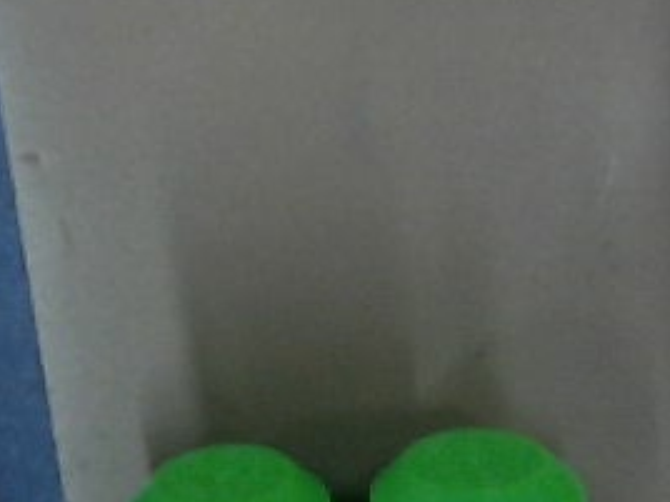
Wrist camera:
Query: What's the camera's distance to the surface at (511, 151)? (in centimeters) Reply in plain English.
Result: That's 15.3 cm.
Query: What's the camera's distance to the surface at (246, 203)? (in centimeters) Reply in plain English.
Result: That's 15.5 cm.
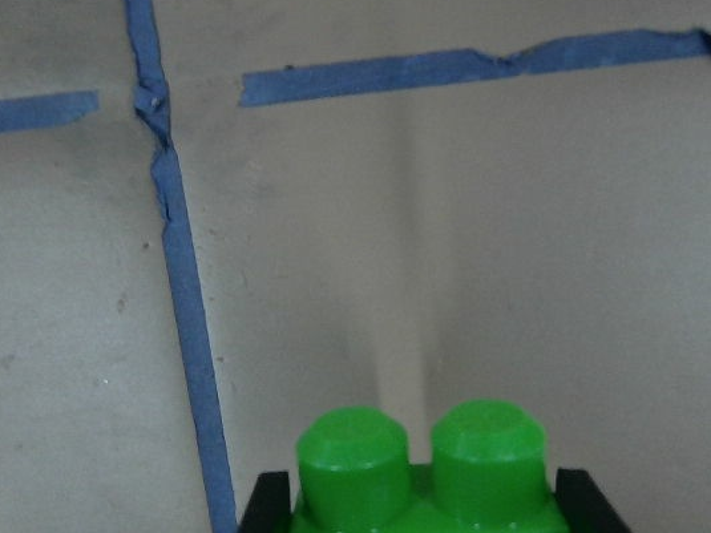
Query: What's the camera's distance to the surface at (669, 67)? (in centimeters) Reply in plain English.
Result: That's 19.1 cm.
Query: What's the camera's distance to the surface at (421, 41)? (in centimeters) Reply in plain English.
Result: That's 19.2 cm.
